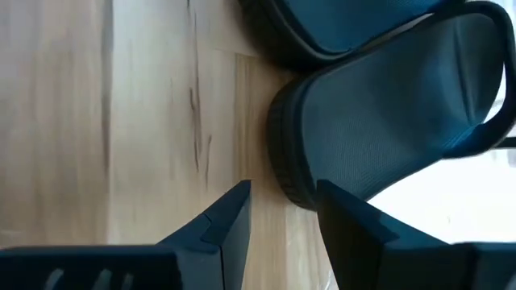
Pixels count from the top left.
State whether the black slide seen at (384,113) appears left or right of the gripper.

Right

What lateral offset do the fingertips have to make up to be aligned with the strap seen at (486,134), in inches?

6.1 inches to the right

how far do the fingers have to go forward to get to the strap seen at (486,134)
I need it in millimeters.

89 millimeters

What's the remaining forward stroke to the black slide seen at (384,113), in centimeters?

5.8 centimeters

